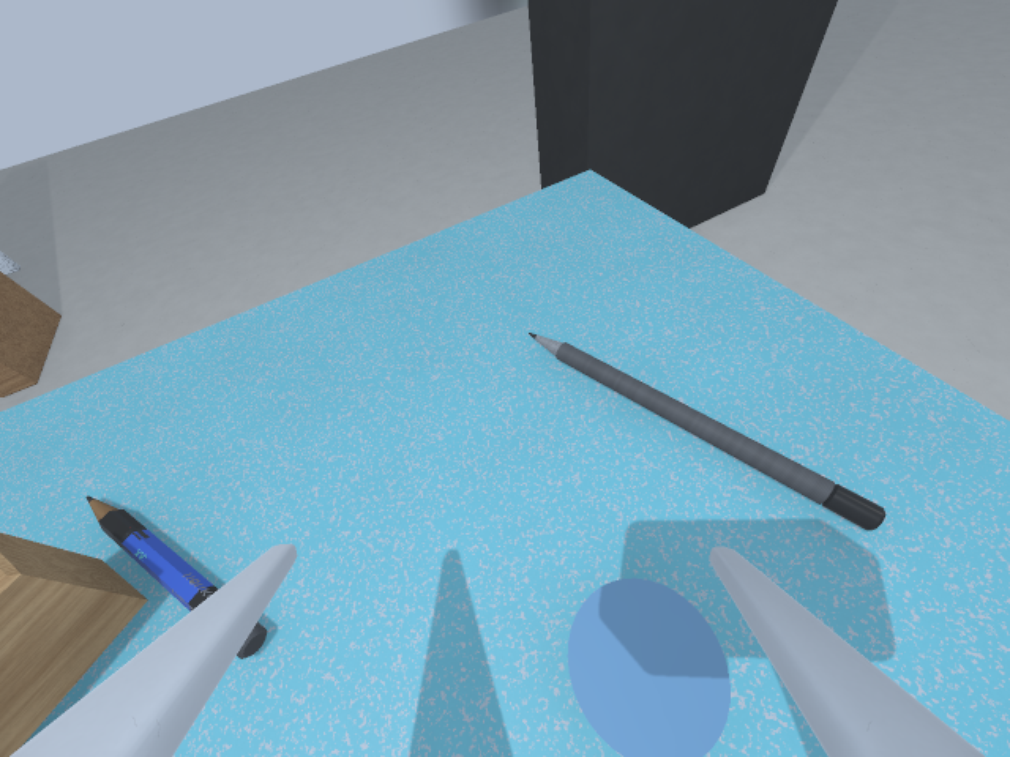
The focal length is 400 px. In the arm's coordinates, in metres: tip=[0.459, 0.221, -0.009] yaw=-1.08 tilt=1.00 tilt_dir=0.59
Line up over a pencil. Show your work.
Pencil: at (164, 565)
Going straight down, the gripper lands at: (528, 599)
Error right in the image ≈ -0.125 m
Error up in the image ≈ 0.011 m
Image right, in the arm's axes = (cos(yaw), sin(yaw)) = (cos(-1.08), sin(-1.08)) = (0.471, -0.882)
Image up, in the arm's axes = (-sin(yaw), cos(yaw)) = (0.882, 0.471)
Move = error right · image right + error up · image up = -0.125 · (0.471, -0.882) + 0.011 · (0.882, 0.471) = (-0.049, 0.115) m
Target = tip + move = (0.459, 0.221) + (-0.049, 0.115) = (0.410, 0.336) m
Distance to move = √((-0.049)² + 0.115²) = 0.125 m
Lined up before moving (within 0.02 m)? 0.125 ≥ 0.02, so no
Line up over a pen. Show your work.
Pen: at (723, 437)
Going straight down, the gripper lands at: (528, 599)
Error right in the image ≈ 0.069 m
Error up in the image ≈ 0.047 m
Image right, in the arm's axes = (cos(yaw), sin(yaw)) = (cos(-1.08), sin(-1.08)) = (0.471, -0.882)
Image up, in the arm's axes = (-sin(yaw), cos(yaw)) = (0.882, 0.471)
Move = error right · image right + error up · image up = 0.069 · (0.471, -0.882) + 0.047 · (0.882, 0.471) = (0.074, -0.039) m
Target = tip + move = (0.459, 0.221) + (0.074, -0.039) = (0.533, 0.182) m
Distance to move = √(0.074² + (-0.039)²) = 0.084 m
Lined up before moving (within 0.02 m)? 0.084 ≥ 0.02, so no
